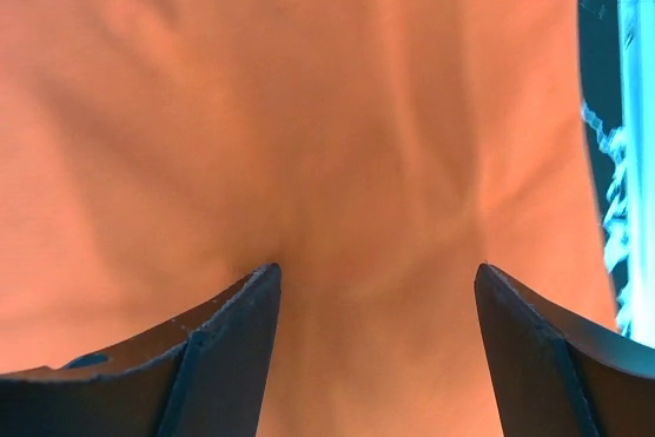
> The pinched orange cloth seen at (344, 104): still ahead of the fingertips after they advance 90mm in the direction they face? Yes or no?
no
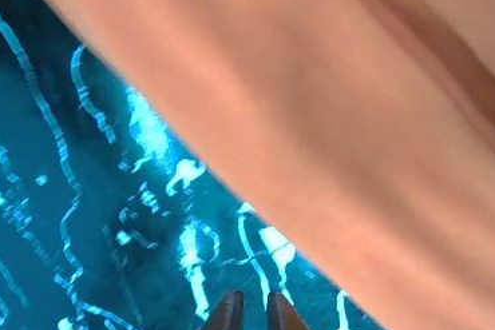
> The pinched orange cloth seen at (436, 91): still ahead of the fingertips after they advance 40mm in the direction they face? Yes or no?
yes
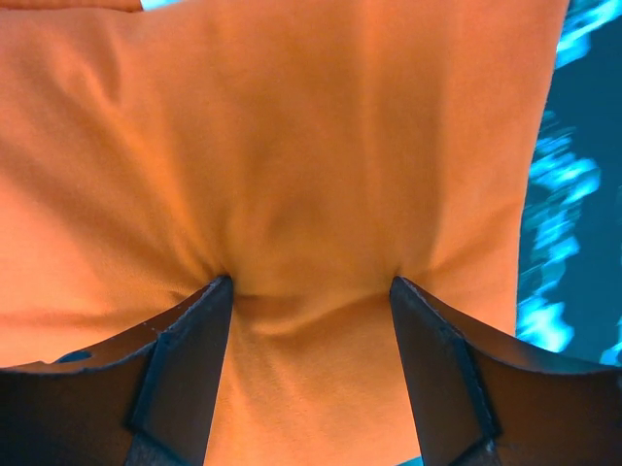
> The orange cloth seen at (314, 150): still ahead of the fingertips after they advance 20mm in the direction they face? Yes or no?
yes
